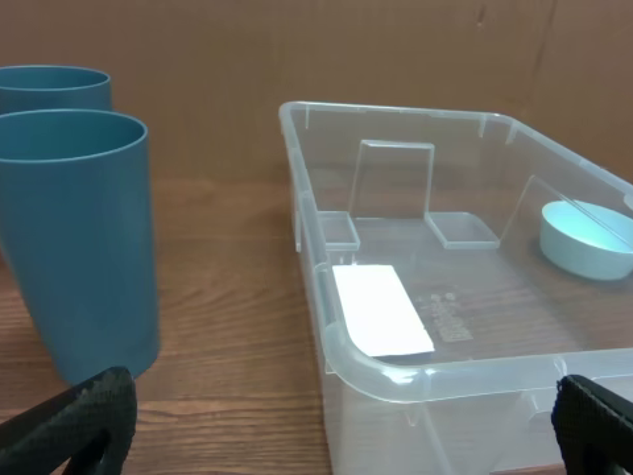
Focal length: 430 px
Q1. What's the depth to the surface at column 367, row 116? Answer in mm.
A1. 447 millimetres

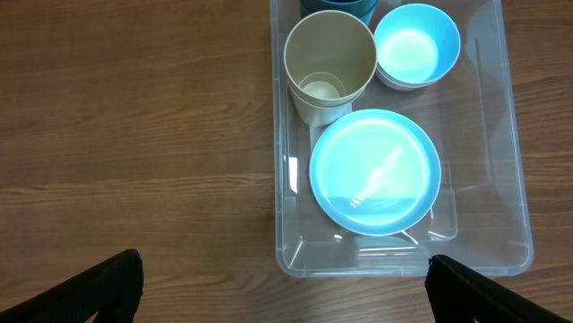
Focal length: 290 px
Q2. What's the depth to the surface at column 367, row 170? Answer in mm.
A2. 447 millimetres

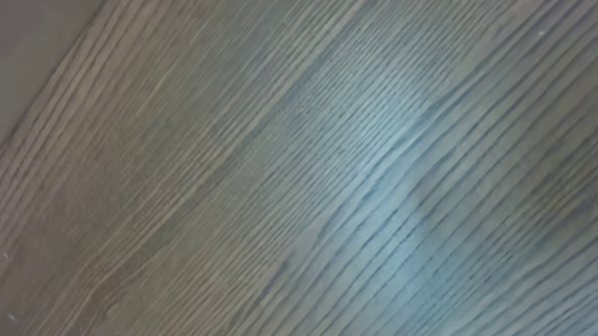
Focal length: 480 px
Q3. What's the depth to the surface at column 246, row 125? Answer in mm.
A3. 377 millimetres

